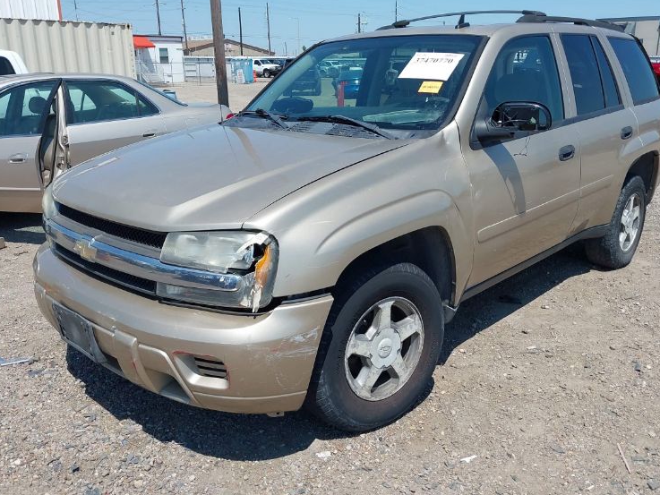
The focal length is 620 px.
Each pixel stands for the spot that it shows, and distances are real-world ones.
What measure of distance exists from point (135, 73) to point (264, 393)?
46.9 ft

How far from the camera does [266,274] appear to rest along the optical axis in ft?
7.56

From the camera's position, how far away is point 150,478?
266cm

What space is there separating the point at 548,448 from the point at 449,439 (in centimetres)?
45

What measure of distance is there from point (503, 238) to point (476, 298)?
1.21 meters

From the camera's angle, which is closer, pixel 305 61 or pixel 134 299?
pixel 134 299

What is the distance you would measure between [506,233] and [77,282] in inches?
85.3

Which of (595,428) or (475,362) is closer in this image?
(595,428)

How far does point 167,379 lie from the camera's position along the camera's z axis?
8.36 ft

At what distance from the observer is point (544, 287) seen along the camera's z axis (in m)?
4.70

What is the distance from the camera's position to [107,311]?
8.34ft

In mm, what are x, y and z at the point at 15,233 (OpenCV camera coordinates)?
(-3131, -144, 6272)

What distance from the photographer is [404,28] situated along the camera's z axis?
13.5 feet

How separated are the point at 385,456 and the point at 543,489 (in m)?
0.67

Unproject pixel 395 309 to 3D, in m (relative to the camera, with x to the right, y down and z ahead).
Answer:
(0.31, 0.29, 2.91)

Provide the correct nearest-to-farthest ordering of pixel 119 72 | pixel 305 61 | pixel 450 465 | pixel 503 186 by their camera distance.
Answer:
pixel 450 465 < pixel 503 186 < pixel 305 61 < pixel 119 72

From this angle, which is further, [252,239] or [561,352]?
[561,352]

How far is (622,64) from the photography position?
4.59 meters

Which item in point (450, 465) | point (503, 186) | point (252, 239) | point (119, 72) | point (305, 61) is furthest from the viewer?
point (119, 72)

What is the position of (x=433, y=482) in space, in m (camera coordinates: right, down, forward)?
(0.44, 0.99, 2.62)

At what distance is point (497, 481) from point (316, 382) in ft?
2.88

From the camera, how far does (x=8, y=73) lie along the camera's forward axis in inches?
317

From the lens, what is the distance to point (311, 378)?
2.54 metres
